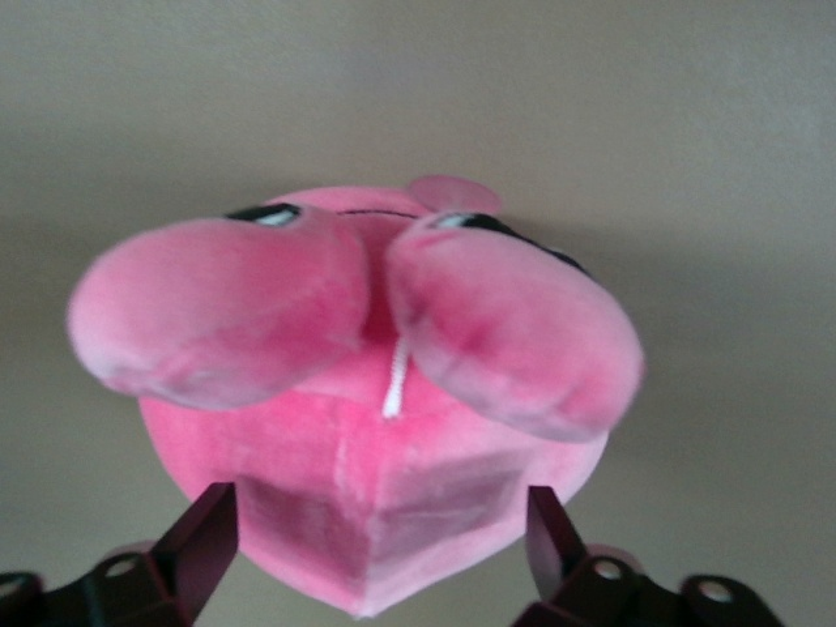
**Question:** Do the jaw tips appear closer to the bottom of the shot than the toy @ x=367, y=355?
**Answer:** yes

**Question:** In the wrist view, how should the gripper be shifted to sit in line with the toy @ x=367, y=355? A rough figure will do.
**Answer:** left: 0.00 meters / up: 0.05 meters

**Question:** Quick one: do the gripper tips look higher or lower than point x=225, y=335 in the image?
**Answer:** lower

